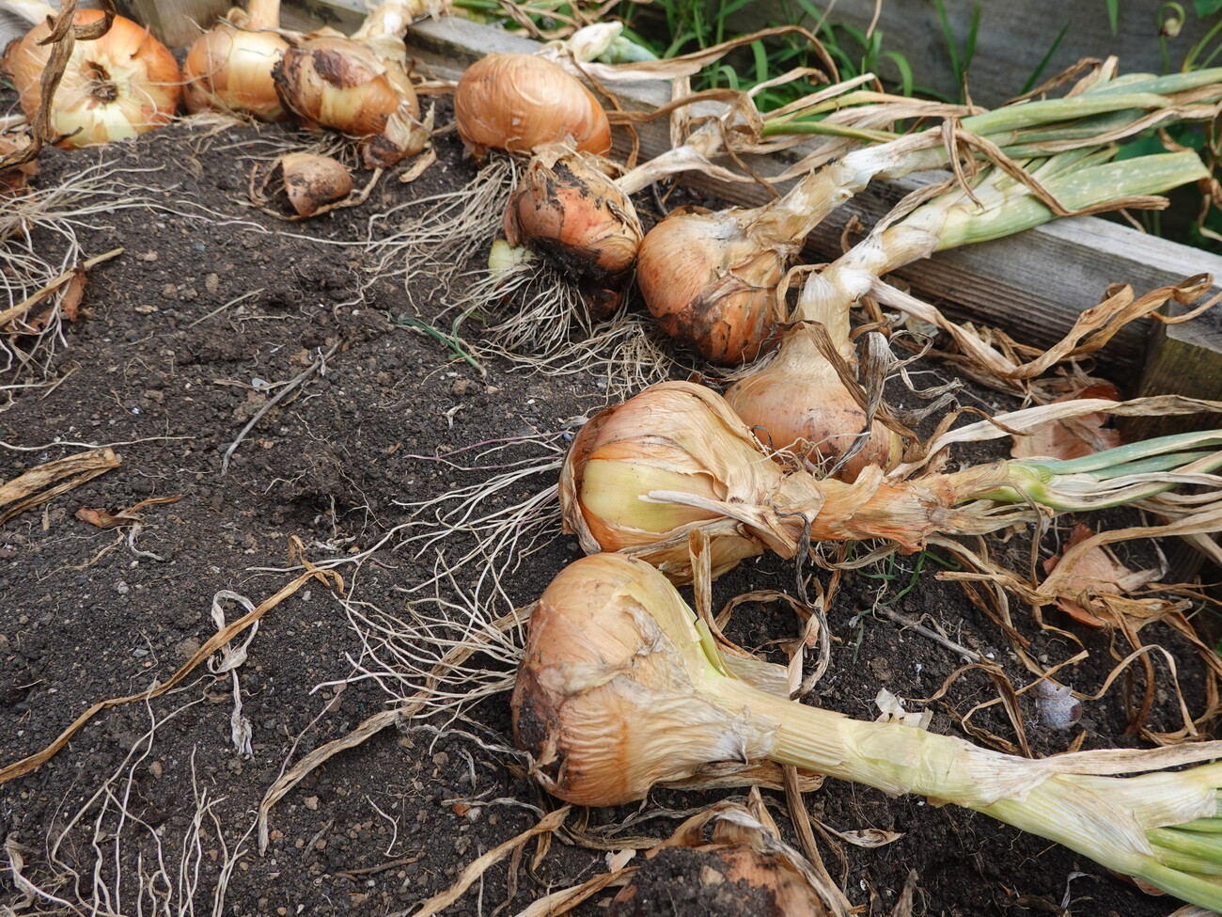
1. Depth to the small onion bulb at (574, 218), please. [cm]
53.7 cm
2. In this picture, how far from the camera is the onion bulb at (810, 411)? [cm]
47.5 cm
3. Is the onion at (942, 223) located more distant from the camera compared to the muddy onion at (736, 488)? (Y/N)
Y
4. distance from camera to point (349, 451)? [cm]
48.7 cm
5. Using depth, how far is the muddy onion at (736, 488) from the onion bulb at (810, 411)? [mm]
70 mm
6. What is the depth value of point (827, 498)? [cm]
44.0 cm
